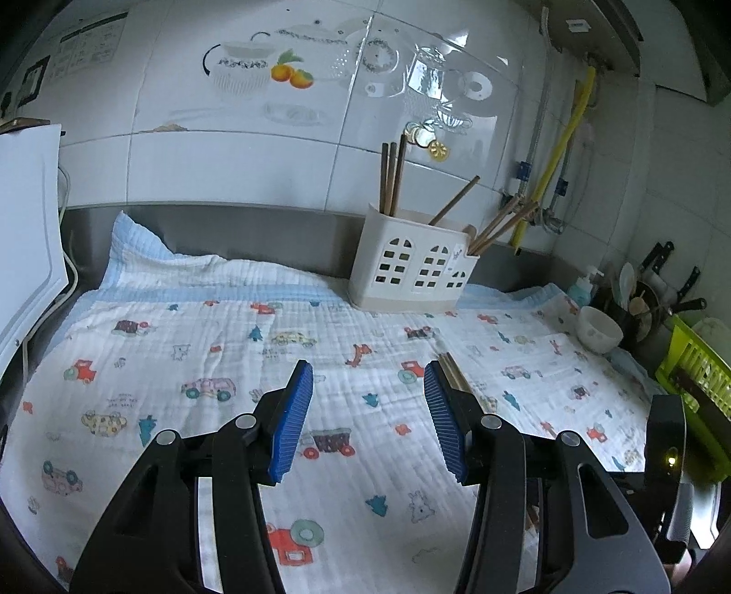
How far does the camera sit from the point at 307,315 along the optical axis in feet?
1.18

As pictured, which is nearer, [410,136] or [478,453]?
[478,453]

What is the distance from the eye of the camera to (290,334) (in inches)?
12.56

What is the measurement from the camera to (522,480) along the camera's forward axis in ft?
0.15

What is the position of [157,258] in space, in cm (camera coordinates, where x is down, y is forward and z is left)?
(-5.2, 31.1, 29.5)

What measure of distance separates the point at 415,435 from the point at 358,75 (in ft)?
1.55

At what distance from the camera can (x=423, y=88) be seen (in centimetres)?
36.9

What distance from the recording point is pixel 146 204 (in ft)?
0.99

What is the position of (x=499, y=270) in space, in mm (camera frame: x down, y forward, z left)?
(-59, 603, -304)

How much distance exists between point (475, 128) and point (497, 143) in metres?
0.07

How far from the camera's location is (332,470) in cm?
18.3

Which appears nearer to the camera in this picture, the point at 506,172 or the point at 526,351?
the point at 526,351

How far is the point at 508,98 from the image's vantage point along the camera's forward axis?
417 mm

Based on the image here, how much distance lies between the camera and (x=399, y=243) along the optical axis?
1.192ft

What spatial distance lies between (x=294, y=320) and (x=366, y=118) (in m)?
0.32

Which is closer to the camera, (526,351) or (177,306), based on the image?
(177,306)

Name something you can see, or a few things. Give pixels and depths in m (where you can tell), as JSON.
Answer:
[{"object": "white board", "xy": [27, 237]}, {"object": "cloth", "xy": [228, 342], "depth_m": 0.277}, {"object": "knife rack", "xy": [658, 274]}, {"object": "white bowl", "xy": [598, 329]}, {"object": "green basket", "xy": [694, 374]}, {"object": "holder", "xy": [411, 265], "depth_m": 0.387}]
